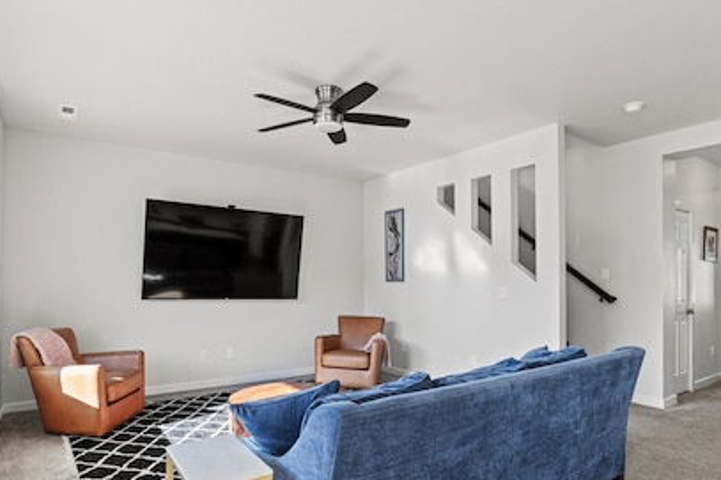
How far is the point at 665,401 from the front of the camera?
4525 mm

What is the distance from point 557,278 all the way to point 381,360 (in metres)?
1.94

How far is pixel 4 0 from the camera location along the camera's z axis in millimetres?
2504

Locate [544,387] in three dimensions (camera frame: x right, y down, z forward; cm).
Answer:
(81, 65, 211)

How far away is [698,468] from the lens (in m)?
3.07

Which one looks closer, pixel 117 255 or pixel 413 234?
pixel 117 255

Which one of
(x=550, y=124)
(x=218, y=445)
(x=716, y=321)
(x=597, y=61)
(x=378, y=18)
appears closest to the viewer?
(x=218, y=445)

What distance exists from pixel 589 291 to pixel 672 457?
2.11 m

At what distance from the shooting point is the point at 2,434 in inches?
139

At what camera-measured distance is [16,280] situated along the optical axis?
4.37m

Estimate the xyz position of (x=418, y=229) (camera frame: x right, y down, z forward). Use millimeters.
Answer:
(700, -106, 5928)

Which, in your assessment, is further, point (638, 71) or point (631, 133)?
point (631, 133)

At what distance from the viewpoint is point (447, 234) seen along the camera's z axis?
5.56 meters

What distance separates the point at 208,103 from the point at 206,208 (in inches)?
65.0

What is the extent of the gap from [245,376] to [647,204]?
4.63 metres

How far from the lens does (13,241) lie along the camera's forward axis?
4.38 m

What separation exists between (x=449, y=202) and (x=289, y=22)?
3.55 meters

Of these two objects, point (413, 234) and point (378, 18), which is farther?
point (413, 234)

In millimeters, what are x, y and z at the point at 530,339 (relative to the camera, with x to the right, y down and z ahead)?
(1592, 948, 4546)

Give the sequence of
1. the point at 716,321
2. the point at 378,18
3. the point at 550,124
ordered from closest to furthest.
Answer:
the point at 378,18, the point at 550,124, the point at 716,321

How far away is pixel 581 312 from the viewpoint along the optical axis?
517 cm

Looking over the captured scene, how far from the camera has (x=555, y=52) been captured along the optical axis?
3.10 m

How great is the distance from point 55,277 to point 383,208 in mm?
3842
